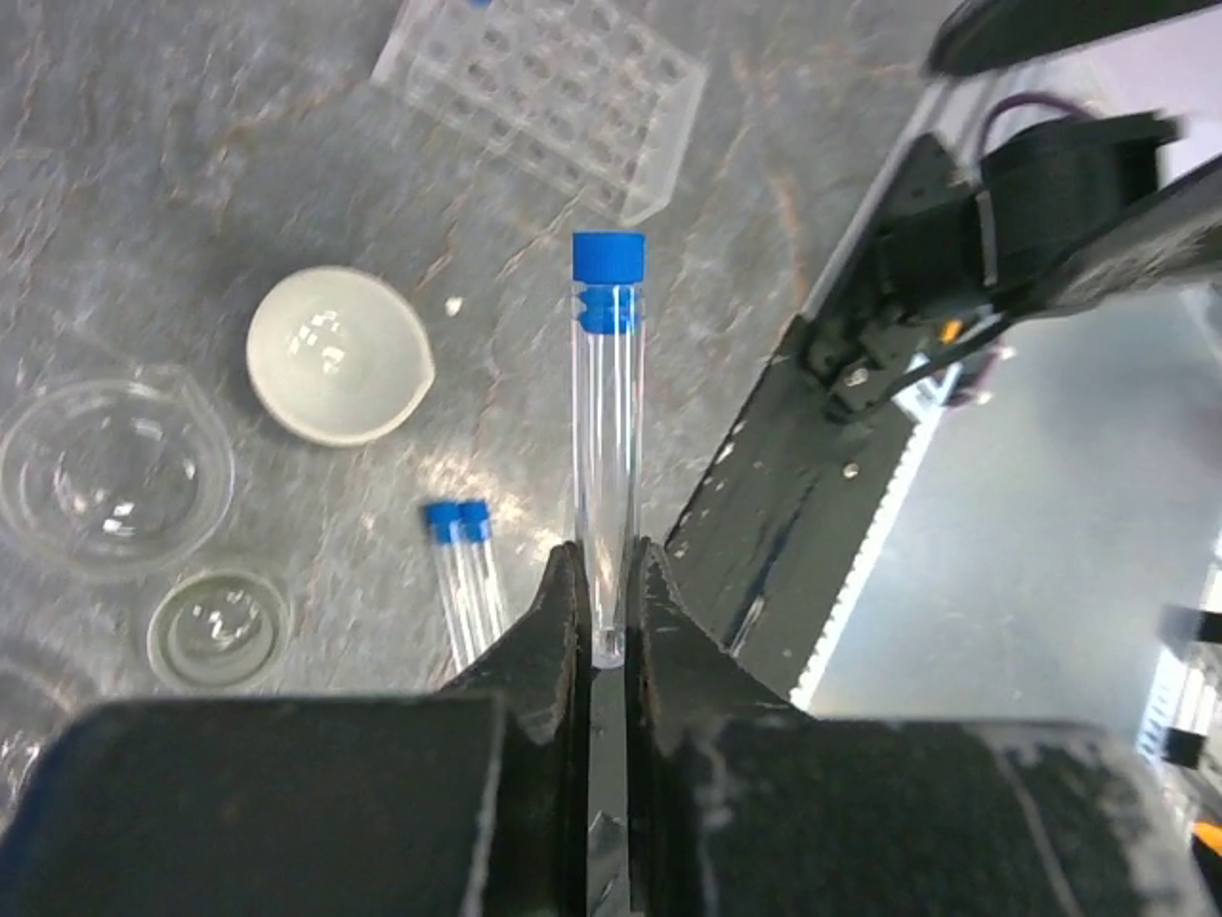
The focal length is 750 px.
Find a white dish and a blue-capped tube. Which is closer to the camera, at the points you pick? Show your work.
White dish: at (340, 367), depth ~ 28.5 cm
Blue-capped tube: at (608, 258), depth ~ 12.3 cm
Compare the depths: 12.3 < 28.5
Closer to the camera: blue-capped tube
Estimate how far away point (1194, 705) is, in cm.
64.4
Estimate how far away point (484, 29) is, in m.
0.33
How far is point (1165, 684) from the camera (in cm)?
62.2
